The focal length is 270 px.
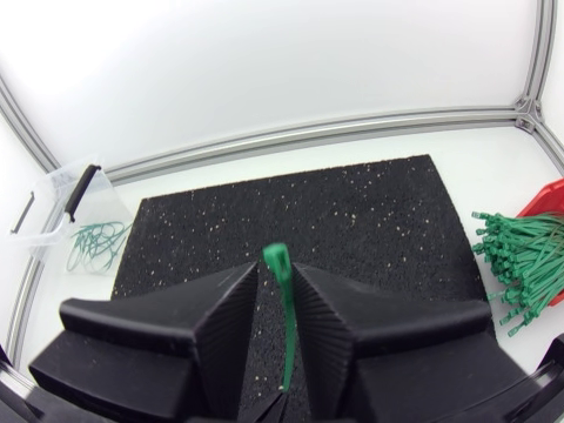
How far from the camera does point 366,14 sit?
358mm

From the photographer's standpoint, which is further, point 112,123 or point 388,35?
point 112,123

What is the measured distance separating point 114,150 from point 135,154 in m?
0.066

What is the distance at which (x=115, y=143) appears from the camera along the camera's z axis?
574 mm

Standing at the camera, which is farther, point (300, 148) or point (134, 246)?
point (300, 148)

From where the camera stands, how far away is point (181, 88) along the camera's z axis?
475mm

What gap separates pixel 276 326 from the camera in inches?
12.84

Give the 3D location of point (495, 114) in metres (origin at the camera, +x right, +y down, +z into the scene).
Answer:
(0.502, -0.218, 0.446)

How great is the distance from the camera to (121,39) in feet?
1.204

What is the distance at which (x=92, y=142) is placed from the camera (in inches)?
22.13

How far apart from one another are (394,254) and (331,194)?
0.479ft

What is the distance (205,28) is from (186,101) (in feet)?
0.543

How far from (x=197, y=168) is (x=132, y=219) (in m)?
0.187

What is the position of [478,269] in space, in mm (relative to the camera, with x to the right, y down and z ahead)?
(280, 87, 299)

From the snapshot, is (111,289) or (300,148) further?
(300,148)

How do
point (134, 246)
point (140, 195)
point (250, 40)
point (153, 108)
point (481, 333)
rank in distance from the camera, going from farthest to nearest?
point (140, 195)
point (153, 108)
point (134, 246)
point (250, 40)
point (481, 333)

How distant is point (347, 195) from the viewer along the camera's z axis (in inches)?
16.91

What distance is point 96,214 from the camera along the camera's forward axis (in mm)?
485

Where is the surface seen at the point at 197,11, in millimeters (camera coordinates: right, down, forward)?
(-145, -345, 350)

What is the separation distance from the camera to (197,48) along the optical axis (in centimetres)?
41.0

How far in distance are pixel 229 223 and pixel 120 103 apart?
38.1cm

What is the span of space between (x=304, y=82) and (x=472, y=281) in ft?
1.481

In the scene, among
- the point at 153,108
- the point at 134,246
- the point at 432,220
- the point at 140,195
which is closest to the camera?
the point at 432,220
